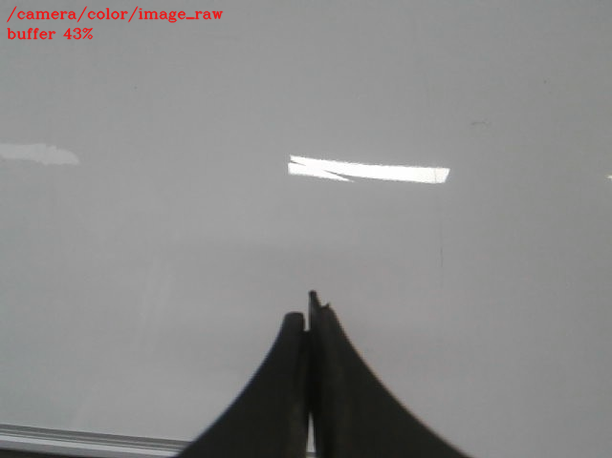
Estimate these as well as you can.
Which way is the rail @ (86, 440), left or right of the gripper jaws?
Confirmed: left.
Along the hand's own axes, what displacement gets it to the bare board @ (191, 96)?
Go 8.0 cm left, 3.6 cm up and 24.3 cm forward.
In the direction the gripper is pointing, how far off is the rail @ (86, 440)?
Something like 16.1 cm.
